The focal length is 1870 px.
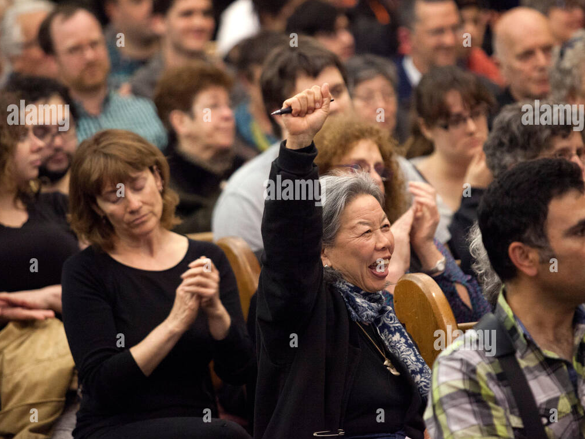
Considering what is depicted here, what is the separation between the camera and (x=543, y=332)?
4.41 m

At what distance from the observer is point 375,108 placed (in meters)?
9.10

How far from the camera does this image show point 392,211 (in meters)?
6.72

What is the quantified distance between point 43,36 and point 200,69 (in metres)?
1.40

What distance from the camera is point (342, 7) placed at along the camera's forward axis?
40.8 ft

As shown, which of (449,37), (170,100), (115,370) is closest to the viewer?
(115,370)

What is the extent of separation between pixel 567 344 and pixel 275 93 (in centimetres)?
341

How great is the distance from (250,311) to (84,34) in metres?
4.21

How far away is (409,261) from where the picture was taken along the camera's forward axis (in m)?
6.32

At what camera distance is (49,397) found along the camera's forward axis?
239 inches

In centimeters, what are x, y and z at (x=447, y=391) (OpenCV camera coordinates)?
(34, 38, 410)

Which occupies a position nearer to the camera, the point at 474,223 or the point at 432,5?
the point at 474,223

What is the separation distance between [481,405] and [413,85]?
746 cm

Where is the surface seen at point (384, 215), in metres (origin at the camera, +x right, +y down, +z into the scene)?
(0.25, -0.01, 5.10)

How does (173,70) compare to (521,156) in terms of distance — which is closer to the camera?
(521,156)

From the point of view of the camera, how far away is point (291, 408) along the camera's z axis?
15.0ft

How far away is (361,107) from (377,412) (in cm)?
449

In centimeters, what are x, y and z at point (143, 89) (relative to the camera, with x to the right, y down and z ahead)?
(-88, -76, 1101)

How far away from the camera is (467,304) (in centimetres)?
616

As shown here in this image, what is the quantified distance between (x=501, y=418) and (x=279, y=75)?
3.77 m

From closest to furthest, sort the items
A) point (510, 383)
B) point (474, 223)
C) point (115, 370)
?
point (510, 383) < point (115, 370) < point (474, 223)

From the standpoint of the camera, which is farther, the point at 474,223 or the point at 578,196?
the point at 474,223

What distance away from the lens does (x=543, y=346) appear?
436 centimetres
